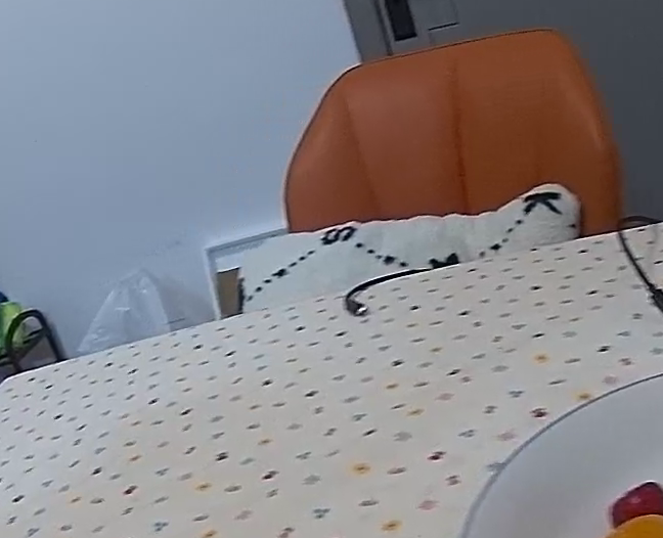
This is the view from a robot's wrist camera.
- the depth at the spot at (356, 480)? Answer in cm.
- 35.5 cm
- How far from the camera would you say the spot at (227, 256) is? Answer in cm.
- 188.0 cm
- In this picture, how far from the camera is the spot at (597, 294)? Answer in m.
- 0.482 m
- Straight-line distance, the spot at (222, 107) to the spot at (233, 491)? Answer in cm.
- 152.7 cm
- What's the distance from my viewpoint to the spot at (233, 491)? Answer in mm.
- 376 mm
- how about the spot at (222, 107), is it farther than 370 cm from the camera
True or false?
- false
